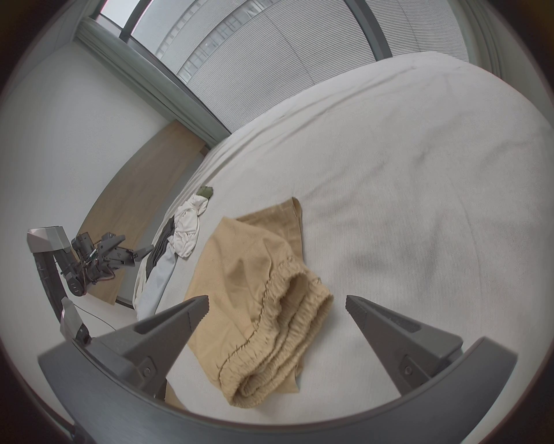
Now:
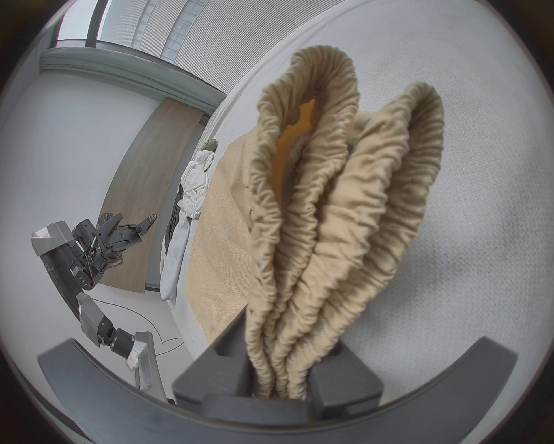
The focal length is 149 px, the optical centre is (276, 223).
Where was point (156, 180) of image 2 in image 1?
[147, 199]
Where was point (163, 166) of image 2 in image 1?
[157, 187]
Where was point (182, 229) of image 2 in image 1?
[167, 261]
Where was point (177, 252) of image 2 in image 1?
[159, 281]
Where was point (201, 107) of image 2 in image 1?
[204, 138]
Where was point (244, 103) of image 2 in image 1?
[242, 165]
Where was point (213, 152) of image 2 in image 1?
[207, 199]
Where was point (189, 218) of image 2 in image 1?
[176, 254]
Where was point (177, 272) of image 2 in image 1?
[157, 300]
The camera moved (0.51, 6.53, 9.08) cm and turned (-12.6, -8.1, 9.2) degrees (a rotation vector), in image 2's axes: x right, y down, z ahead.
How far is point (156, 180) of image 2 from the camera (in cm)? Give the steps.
In image 1: (147, 199)
Lens distortion: too large to triangulate
Estimated depth: about 81.7 cm
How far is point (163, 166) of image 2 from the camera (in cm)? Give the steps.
In image 1: (157, 187)
Lens distortion: too large to triangulate
Estimated depth: about 85.3 cm
